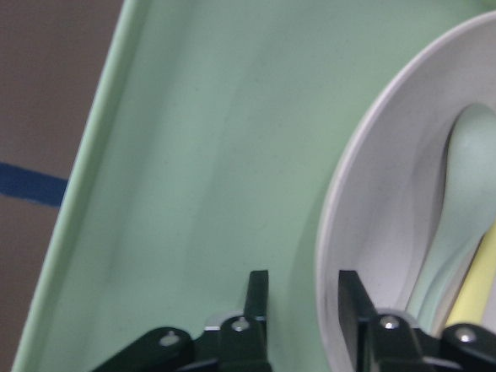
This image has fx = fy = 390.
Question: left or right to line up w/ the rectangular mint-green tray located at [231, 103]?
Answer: left

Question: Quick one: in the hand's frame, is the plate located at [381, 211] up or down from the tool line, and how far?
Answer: 3.2 cm up

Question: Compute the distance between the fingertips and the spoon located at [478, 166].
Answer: 9.2 cm

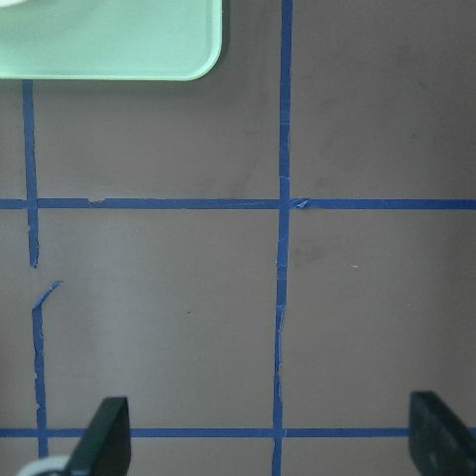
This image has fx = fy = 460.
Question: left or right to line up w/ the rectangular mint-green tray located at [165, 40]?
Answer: left

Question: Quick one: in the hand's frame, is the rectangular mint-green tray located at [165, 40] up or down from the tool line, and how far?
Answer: 21.2 cm up

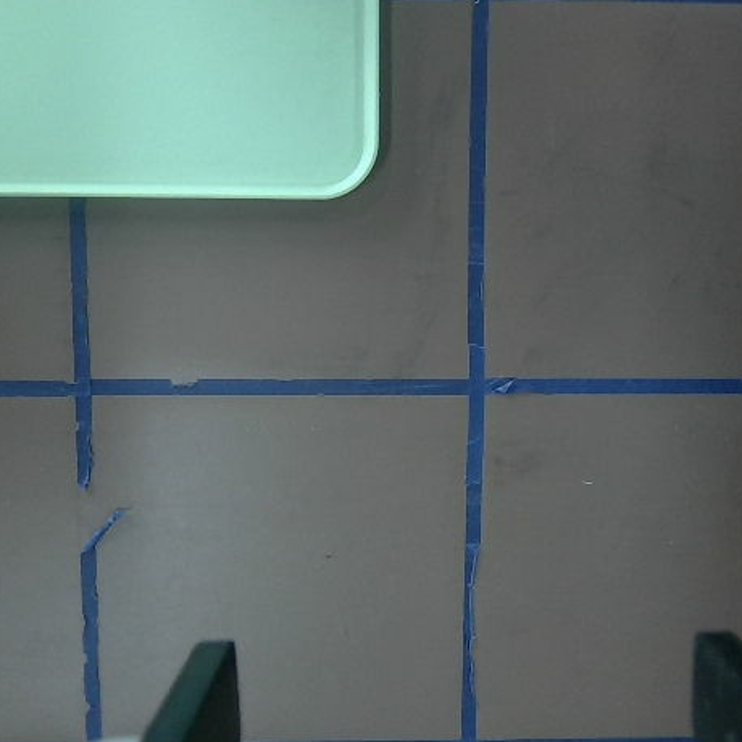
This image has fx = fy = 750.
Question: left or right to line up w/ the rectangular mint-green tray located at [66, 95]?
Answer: left

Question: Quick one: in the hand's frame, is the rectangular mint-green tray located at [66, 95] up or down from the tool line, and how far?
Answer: 19.6 cm up

